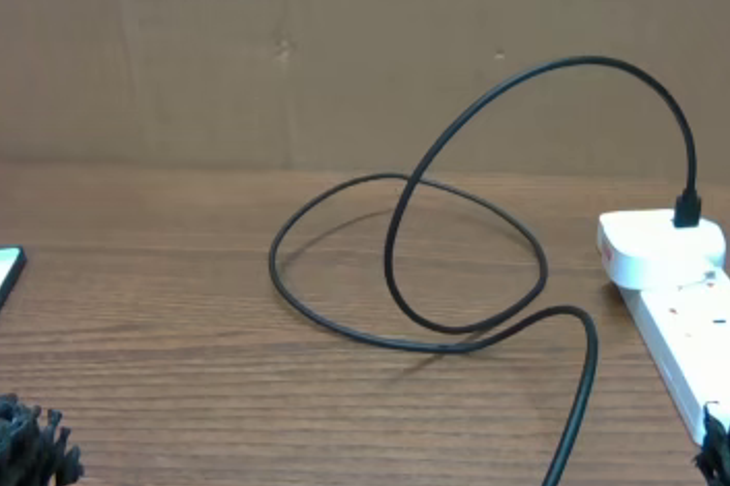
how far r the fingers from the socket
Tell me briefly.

About 12.8in.

